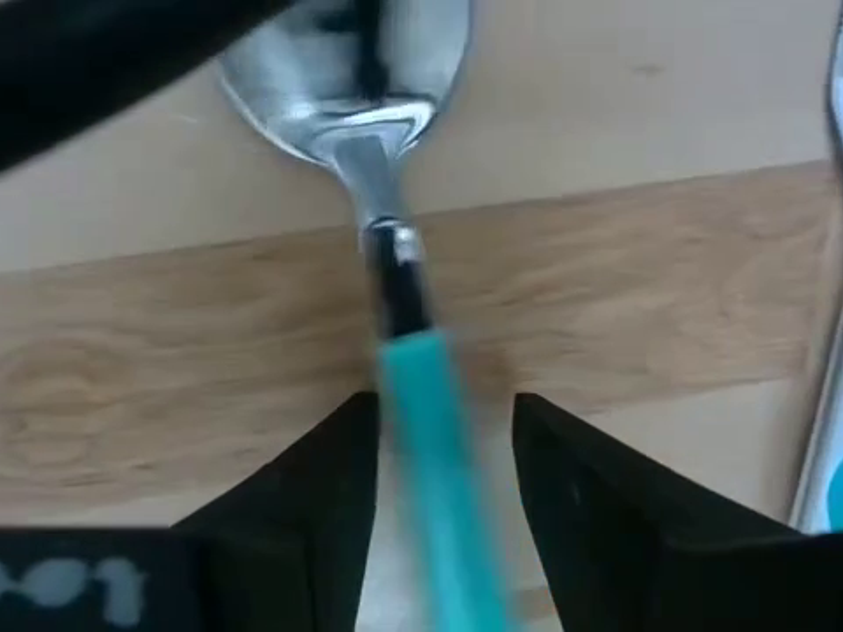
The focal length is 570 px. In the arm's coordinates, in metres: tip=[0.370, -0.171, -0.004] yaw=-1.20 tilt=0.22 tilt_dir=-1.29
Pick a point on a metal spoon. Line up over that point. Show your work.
Metal spoon: at (392, 301)
Spot straight below the gripper: (449, 420)
Gap right in the picture ~ -0.011 m
Gap up in the picture ~ 0.025 m
Picture right, in the arm's axes = (cos(yaw), sin(yaw)) = (cos(-1.20), sin(-1.20)) = (0.362, -0.932)
Picture up, in the arm's axes = (-sin(yaw), cos(yaw)) = (0.932, 0.362)
Move = gap right * picture right + gap up * picture up = -0.011 * (0.362, -0.932) + 0.025 * (0.932, 0.362) = (0.019, 0.019) m
Goal = tip + move = (0.370, -0.171) + (0.019, 0.019) = (0.389, -0.152) m
Length of the move = sqrt(0.019**2 + 0.019**2) = 0.027 m
Already lined up (within 0.02 m)? 0.027 >= 0.02, so no
